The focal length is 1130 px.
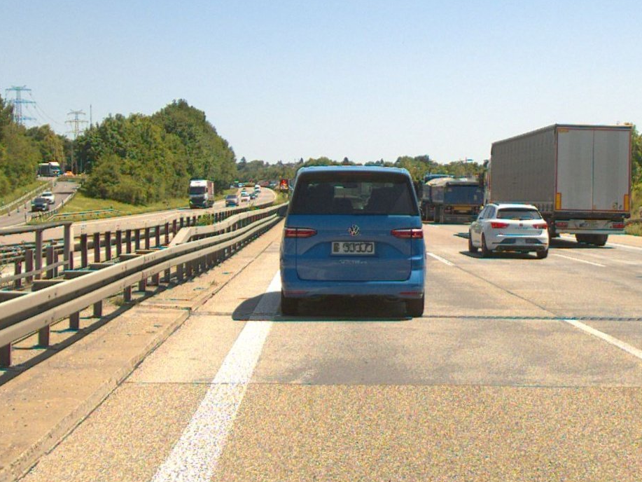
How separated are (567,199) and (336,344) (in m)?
27.2

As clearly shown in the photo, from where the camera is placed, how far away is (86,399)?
802 centimetres

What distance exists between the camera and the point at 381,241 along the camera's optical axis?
45.4 ft

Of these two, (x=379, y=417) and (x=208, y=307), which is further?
(x=208, y=307)

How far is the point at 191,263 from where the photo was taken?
2204 centimetres

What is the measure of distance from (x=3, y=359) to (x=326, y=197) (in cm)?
549

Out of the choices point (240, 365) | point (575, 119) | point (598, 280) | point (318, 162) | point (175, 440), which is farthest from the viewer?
point (575, 119)

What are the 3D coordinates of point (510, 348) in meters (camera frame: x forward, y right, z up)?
(11.14, 1.87, -1.01)

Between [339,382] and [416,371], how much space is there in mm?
805

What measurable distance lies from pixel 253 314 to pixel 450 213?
57689mm

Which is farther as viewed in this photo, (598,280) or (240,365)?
(598,280)

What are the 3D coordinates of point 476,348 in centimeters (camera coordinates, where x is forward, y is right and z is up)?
(1130, 155, -102)

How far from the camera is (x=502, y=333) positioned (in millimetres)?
12500

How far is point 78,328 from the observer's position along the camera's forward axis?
39.0 ft

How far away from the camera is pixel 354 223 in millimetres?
13818

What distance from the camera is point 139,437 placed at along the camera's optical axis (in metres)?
7.11

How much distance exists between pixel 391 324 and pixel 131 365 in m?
4.13

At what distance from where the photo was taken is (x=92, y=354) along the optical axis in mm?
10215

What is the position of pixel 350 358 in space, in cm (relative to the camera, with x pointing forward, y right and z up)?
(1057, 28, -104)

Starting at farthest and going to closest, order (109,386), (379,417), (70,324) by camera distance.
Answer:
(70,324) > (109,386) > (379,417)

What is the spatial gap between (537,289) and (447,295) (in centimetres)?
210

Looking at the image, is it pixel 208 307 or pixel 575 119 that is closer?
pixel 208 307

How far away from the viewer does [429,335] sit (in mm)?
12214
